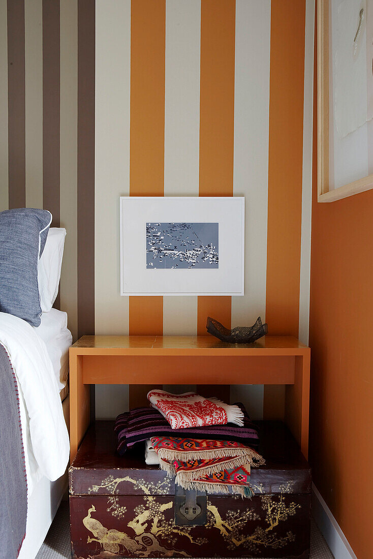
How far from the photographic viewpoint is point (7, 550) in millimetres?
1028

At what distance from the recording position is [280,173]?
2.04 m

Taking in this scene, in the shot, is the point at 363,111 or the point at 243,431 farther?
the point at 243,431

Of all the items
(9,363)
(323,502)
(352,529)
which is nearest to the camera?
(9,363)

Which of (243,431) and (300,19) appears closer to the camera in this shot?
(243,431)

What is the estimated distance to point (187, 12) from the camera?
1.99 metres

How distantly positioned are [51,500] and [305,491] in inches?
38.9

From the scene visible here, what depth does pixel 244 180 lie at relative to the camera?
6.70 ft

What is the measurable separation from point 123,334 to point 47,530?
85 centimetres

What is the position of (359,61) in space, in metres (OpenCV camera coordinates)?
(0.54, -0.68, 1.33)

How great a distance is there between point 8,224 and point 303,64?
1513 millimetres

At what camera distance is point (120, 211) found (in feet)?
6.63

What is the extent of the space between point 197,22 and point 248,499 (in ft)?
6.75

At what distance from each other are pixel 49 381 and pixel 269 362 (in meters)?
0.93

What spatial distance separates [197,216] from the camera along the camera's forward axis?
2.03 metres

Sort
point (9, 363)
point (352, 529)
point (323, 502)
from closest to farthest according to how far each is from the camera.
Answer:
point (9, 363), point (352, 529), point (323, 502)

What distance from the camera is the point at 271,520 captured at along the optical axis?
1565mm

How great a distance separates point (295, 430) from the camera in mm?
1871

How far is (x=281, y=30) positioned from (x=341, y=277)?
1.22 metres

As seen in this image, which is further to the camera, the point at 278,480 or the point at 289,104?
the point at 289,104

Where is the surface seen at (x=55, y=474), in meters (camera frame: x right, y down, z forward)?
(-0.40, 0.60, 1.32)

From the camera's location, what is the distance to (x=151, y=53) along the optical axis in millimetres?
2004

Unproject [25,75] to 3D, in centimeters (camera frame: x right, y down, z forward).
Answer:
(-76, -96, 202)
